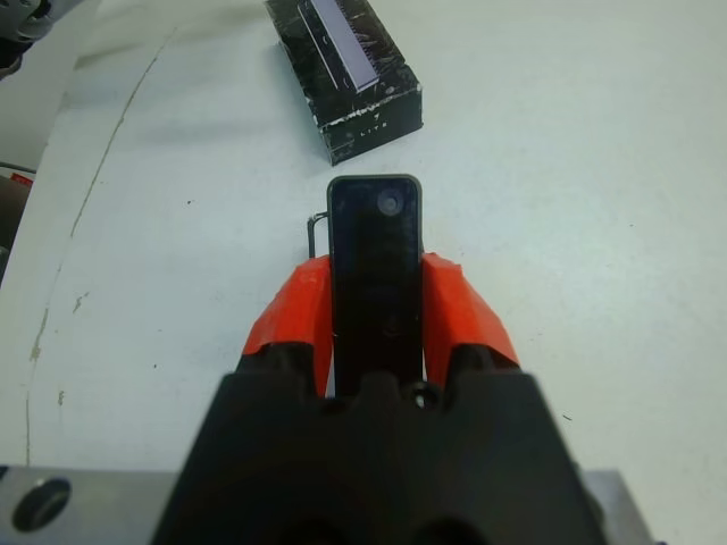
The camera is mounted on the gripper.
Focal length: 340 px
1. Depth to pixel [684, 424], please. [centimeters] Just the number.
12
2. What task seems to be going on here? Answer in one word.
Grasping
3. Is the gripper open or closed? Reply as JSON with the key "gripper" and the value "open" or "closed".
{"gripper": "closed"}
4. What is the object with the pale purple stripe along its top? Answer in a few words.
A worn black box
